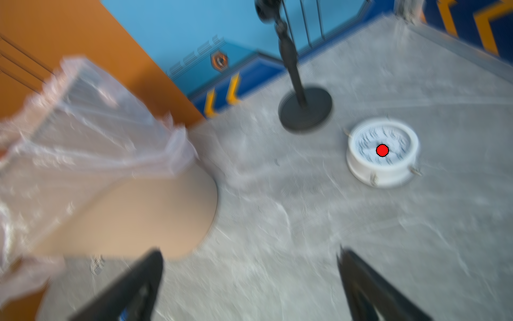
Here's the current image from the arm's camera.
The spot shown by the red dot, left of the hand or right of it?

Right

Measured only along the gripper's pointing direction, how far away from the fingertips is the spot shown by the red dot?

17 centimeters

